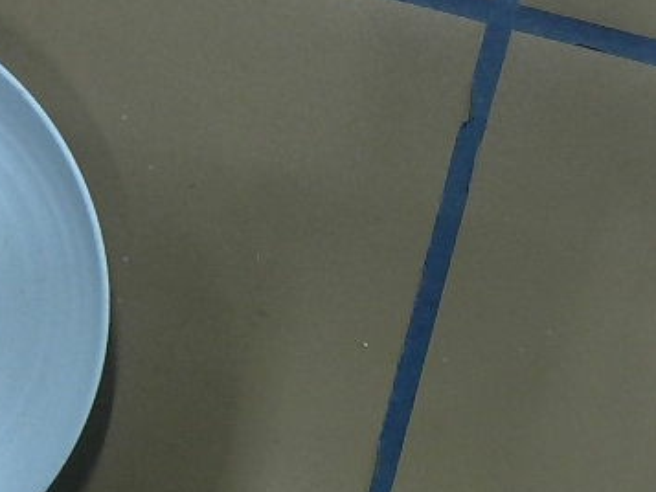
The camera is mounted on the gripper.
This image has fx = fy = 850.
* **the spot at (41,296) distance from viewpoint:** 0.332 m.
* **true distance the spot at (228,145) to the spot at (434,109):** 0.082 m.
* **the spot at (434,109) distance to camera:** 0.338 m.
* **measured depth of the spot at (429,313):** 0.335 m.
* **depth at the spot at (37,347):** 0.331 m.
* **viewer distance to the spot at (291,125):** 0.339 m.
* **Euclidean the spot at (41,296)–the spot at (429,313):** 0.151 m.
